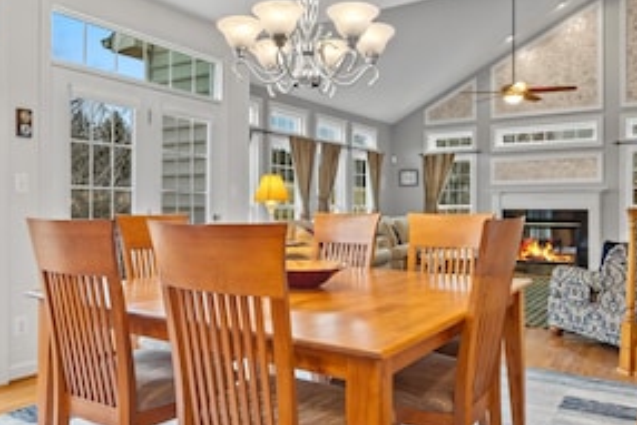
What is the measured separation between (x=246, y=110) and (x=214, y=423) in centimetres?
405

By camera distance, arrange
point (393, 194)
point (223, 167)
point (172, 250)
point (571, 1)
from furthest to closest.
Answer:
1. point (393, 194)
2. point (571, 1)
3. point (223, 167)
4. point (172, 250)

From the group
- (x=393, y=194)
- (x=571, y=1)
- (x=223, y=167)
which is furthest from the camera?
(x=393, y=194)

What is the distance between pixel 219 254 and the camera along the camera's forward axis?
4.54ft

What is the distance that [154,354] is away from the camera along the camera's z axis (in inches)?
89.2

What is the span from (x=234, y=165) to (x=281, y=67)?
258 cm

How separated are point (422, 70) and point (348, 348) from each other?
834 centimetres

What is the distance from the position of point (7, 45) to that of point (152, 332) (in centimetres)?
243

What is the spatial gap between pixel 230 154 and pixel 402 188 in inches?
240

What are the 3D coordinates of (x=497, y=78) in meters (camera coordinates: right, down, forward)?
(2.89, -2.18, 9.72)

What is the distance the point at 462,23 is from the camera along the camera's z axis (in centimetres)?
814

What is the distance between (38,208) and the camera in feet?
11.8

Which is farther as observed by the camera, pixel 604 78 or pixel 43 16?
pixel 604 78

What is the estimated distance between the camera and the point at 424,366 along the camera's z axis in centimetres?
211

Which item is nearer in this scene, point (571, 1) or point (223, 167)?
point (223, 167)

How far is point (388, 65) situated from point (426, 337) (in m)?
7.65

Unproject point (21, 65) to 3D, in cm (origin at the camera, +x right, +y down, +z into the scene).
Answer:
(-178, -88, 345)

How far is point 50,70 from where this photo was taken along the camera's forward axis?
3612mm

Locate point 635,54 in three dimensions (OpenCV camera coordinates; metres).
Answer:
(4.40, -2.21, 8.40)

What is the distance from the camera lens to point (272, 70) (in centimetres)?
279

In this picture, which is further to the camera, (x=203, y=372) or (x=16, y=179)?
(x=16, y=179)

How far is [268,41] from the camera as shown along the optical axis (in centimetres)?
261

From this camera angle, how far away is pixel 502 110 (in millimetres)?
9540
